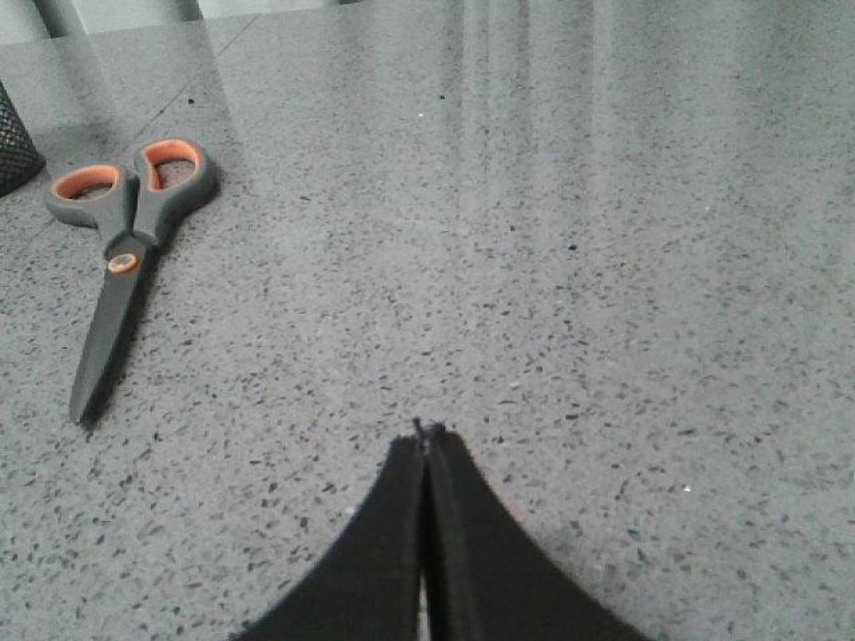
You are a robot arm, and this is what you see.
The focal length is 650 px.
end effector approach offset of the bin @ <15, 134> (centimeters)	27
left or right from the fingertips to the scissors @ <127, 241>	left
the bin @ <15, 134> left or right of hand	left
